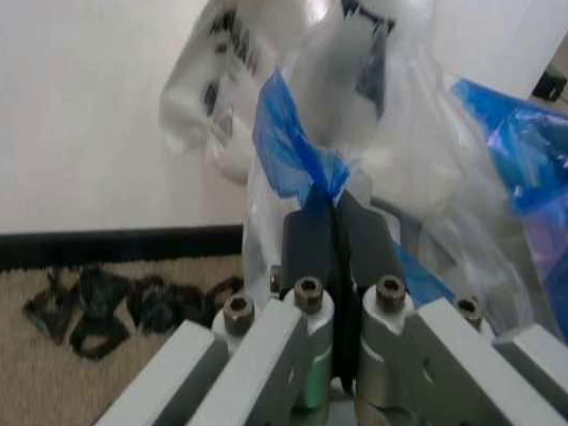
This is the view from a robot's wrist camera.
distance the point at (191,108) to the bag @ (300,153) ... 11.5 in
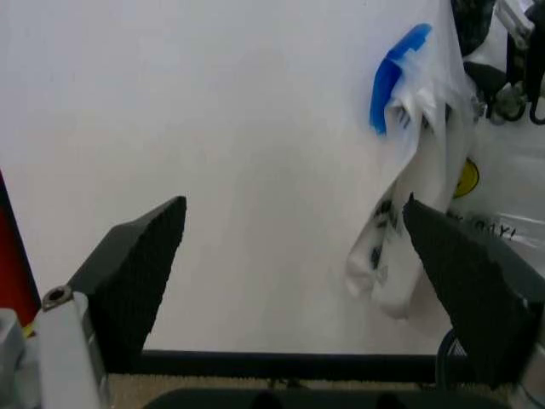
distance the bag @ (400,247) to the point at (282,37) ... 12.3 in
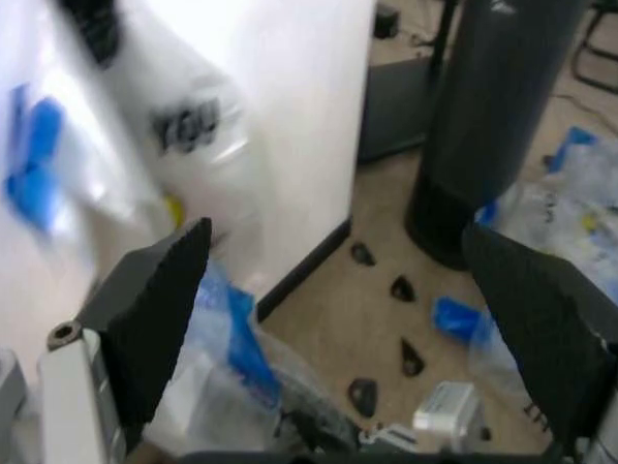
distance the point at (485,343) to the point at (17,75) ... 30.7 in
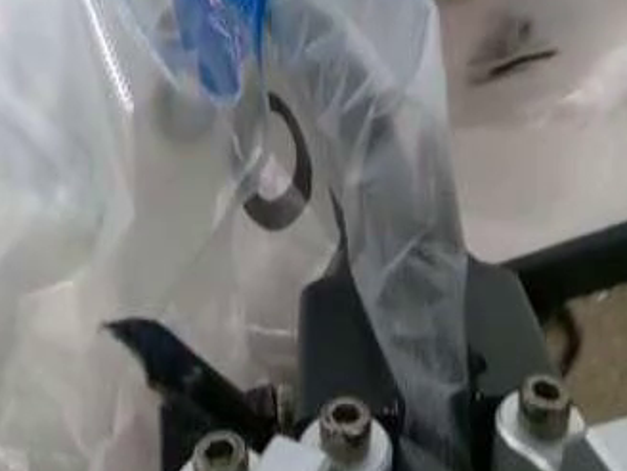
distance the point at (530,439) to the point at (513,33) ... 12.0 in
